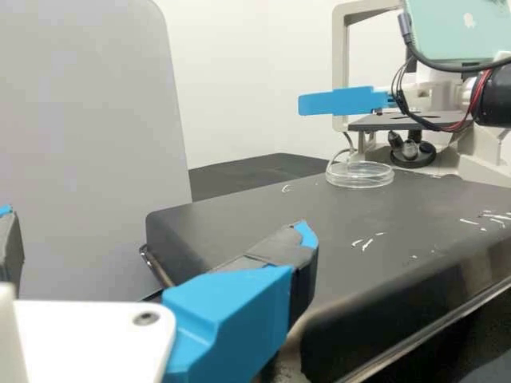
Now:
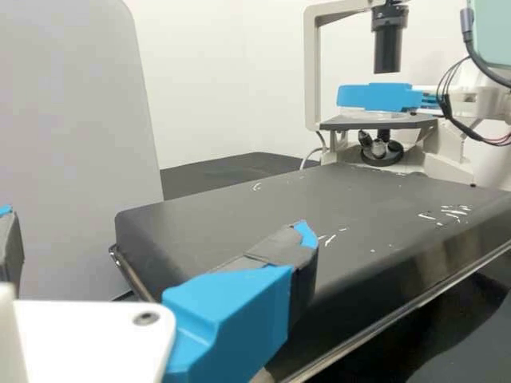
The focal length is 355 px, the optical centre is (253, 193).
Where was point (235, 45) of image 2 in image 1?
[259, 47]
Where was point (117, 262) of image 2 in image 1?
[148, 263]
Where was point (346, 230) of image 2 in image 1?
[383, 235]
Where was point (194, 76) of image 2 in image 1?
[218, 77]
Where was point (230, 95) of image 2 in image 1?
[253, 96]
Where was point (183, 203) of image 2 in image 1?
[212, 205]
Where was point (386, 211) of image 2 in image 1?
[424, 214]
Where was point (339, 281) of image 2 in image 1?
[381, 288]
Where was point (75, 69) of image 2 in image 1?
[109, 71]
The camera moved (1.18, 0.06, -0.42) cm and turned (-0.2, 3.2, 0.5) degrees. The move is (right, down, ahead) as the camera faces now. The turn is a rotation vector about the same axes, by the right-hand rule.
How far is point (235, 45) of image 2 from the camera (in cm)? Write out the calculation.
Same point in image 1: (259, 47)
Lens distortion: small
With the camera's turn undone = (259, 47) rotated by (0.2, -3.2, -0.5) degrees = (238, 45)
Parallax in x = 238 - 235 = 3 px, too small to triangulate
Depth by eye ≈ 144.6 cm
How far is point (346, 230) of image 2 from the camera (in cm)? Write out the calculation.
Same point in image 1: (383, 235)
Lens distortion: small
With the camera's turn undone = (383, 235) rotated by (0.2, -3.2, -0.5) degrees = (361, 232)
Parallax in x = 361 - 346 = 15 px
Pixels from centre = 361 - 253 = 108 px
Depth = (focal length * move right - pixels from centre * move ahead) / parallax = (355 * 1.18 - 108 * (-0.42)) / 15 = (418.9 - (-45.36)) / 15 = 464.26 / 15 = 31.0 cm
